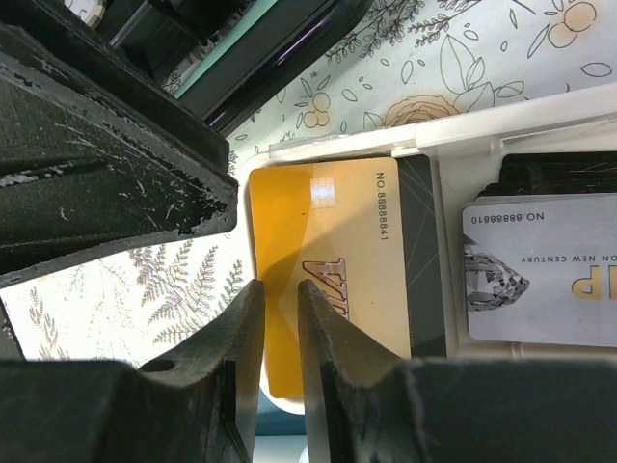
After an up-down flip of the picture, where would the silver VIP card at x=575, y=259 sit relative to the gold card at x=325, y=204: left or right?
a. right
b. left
a. right
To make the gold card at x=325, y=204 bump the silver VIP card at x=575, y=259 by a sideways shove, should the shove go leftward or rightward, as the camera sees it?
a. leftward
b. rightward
b. rightward
